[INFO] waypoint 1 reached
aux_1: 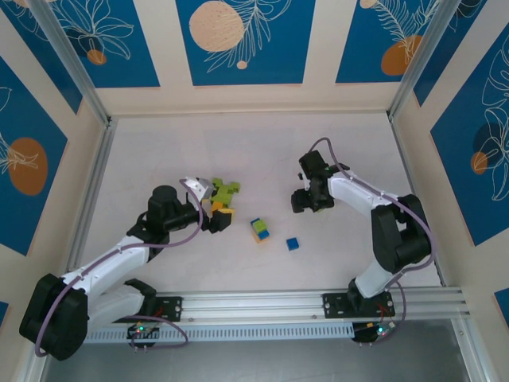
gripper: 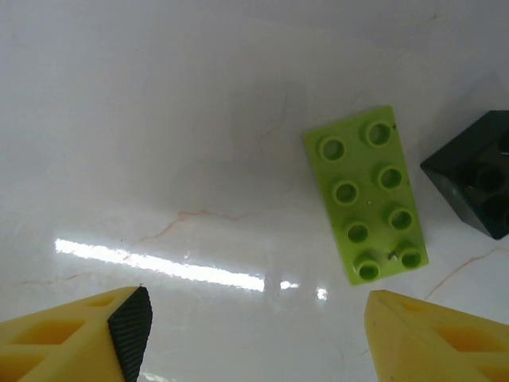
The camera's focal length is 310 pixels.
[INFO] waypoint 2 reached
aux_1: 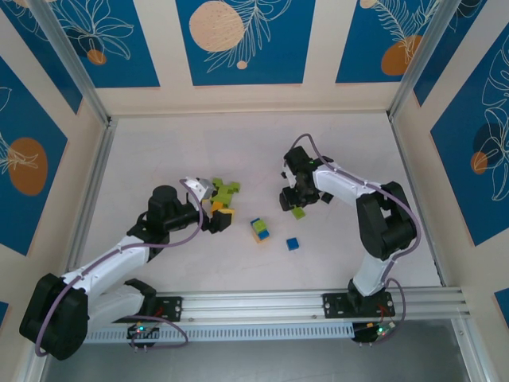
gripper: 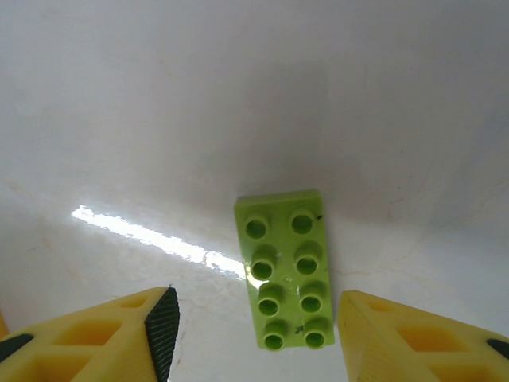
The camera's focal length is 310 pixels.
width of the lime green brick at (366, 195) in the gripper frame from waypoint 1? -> 3.1 centimeters
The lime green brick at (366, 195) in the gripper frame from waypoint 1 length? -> 6.1 centimeters
